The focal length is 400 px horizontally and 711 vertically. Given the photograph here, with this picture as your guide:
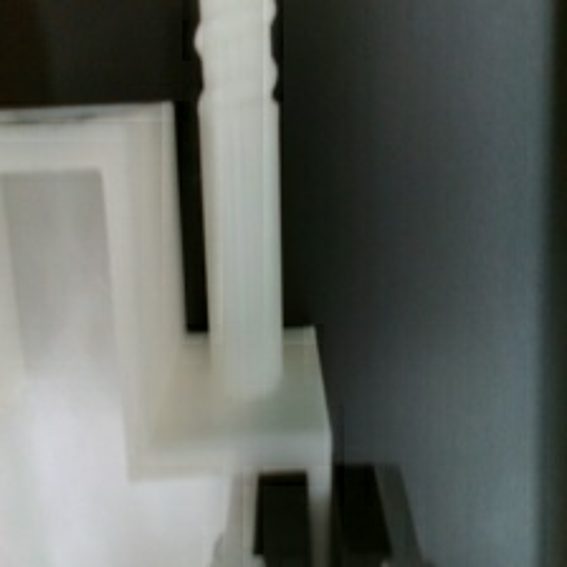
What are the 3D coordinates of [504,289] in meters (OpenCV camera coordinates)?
(0.053, 0.001, 0.098)

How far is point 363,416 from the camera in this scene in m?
0.102

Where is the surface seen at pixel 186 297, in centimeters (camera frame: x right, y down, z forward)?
(-2.1, 0.2, 8.2)

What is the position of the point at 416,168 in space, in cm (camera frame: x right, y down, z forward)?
(3.0, -1.4, 9.2)

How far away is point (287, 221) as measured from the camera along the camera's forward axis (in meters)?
0.093

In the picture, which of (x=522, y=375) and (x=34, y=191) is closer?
(x=34, y=191)

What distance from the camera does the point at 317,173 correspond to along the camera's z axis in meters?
0.091

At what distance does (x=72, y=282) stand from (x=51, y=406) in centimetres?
1.7

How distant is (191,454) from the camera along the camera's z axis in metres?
0.065

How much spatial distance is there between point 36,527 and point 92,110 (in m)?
0.054

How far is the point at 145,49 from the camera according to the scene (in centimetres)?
8.6

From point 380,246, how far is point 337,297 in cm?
1.2

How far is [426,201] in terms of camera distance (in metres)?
0.094

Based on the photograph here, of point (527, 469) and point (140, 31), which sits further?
point (527, 469)

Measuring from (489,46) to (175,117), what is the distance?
0.069 meters

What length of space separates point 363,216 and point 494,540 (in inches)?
2.53

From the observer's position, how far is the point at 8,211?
78mm

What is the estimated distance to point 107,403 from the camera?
0.279 feet

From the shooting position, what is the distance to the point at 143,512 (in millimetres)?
89

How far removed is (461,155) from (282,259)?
4.3 centimetres
